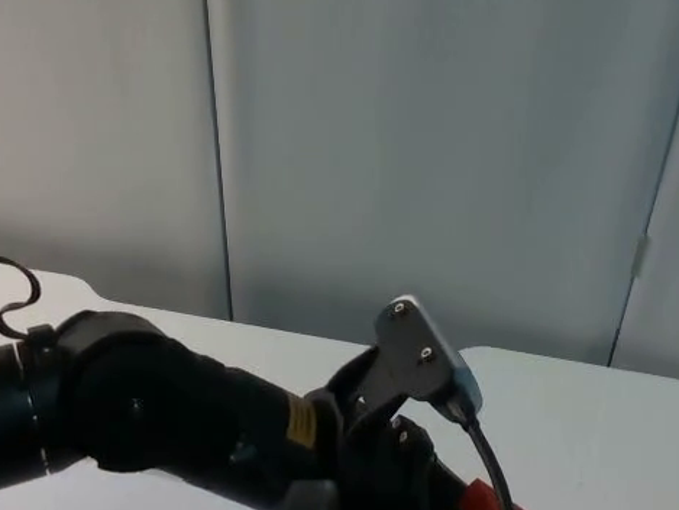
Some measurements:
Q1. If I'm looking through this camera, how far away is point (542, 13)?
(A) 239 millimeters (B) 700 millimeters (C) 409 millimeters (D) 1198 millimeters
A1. B

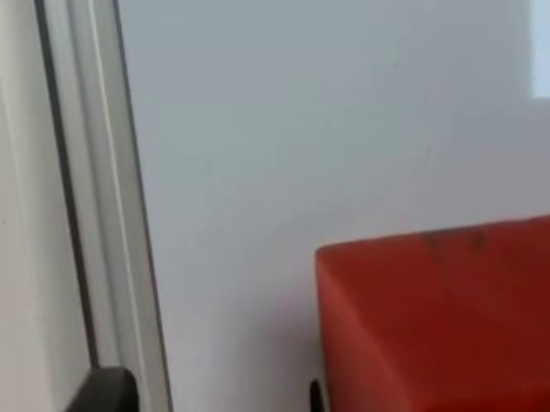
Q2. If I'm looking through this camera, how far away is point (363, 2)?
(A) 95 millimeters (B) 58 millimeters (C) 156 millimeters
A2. C

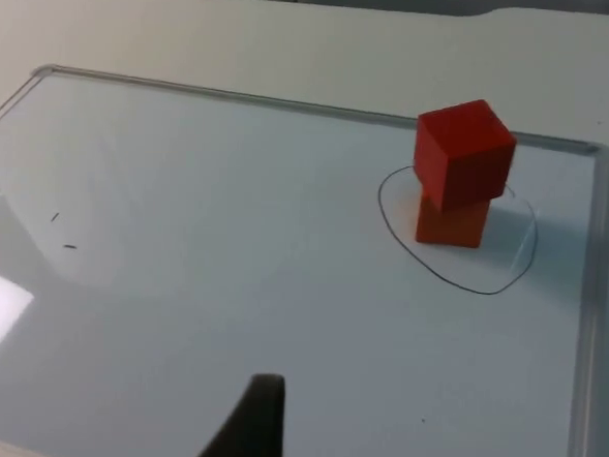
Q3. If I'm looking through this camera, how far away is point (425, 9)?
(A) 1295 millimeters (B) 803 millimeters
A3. B

